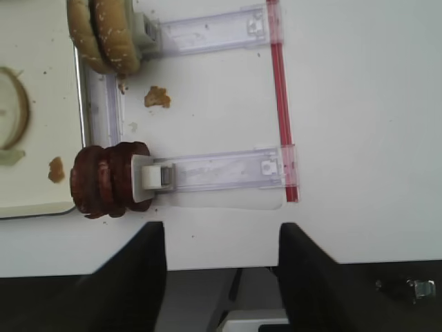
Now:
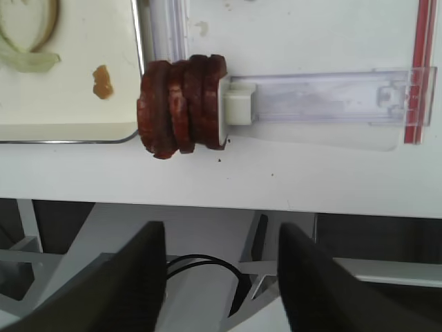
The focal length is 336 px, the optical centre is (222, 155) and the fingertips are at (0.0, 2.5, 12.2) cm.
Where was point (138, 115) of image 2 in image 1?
[71, 181]
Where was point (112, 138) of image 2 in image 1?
[58, 211]
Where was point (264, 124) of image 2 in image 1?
[182, 194]
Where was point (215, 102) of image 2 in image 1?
[130, 170]
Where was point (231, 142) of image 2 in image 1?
[159, 211]
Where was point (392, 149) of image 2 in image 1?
[279, 207]
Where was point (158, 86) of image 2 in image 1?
[90, 163]
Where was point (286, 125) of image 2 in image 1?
[199, 194]
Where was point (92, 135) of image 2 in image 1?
[43, 211]
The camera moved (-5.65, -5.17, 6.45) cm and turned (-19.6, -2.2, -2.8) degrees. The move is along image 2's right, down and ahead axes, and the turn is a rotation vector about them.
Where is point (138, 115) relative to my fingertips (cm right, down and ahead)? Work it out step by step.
In image 1: (71, 181)
Lens distortion: small
Without the rotation = (71, 181) rotated by (19.6, 2.2, 2.8) degrees = (83, 57)
Disparity in y = 57 - 115 = -58 px
Pixels from centre = 57 - 155 = -98 px
Depth = (focal length * move down - pixels from centre * move ahead) / disparity = (336 * (-5.17) - (-98) * 6.45) / (-58) = (-1737.12 - (-632.1)) / (-58) = -1105.02 / (-58) = 19.1 cm
Right of the camera = (x - centre x) * depth / focal length = (138 - 222) * 19.1 / 336 = -4.8 cm
Down from the camera = (y - centre y) * depth / focal length = (115 - 155) * 19.1 / 336 = -2.3 cm
Offset = (right, down, depth) - fingertips = (-4.8, -2.3, 19.1) - (0.0, 2.5, 12.2) = (-4.8, -4.8, 6.9) cm
Between the fingers? no
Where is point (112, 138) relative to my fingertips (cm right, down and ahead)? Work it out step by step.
In image 1: (58, 211)
Lens distortion: small
Without the rotation = (58, 211) rotated by (19.6, 2.2, 2.8) degrees = (73, 87)
Disparity in y = 87 - 138 = -51 px
Pixels from centre = 87 - 155 = -68 px
Depth = (focal length * move down - pixels from centre * move ahead) / disparity = (336 * (-5.17) - (-68) * 6.45) / (-51) = (-1737.12 - (-438.6)) / (-51) = -1298.52 / (-51) = 25.5 cm
Right of the camera = (x - centre x) * depth / focal length = (112 - 222) * 25.5 / 336 = -8.3 cm
Down from the camera = (y - centre y) * depth / focal length = (138 - 155) * 25.5 / 336 = -1.3 cm
Offset = (right, down, depth) - fingertips = (-8.3, -1.3, 25.5) - (0.0, 2.5, 12.2) = (-8.3, -3.8, 13.3) cm
Between the fingers? no
